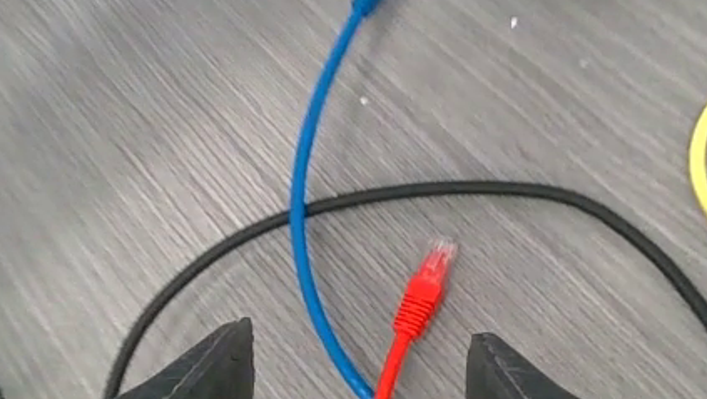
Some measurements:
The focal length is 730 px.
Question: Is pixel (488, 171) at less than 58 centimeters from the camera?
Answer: yes

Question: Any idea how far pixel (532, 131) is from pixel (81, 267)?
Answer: 21.7 centimeters

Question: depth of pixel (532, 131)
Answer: 30.1 centimeters

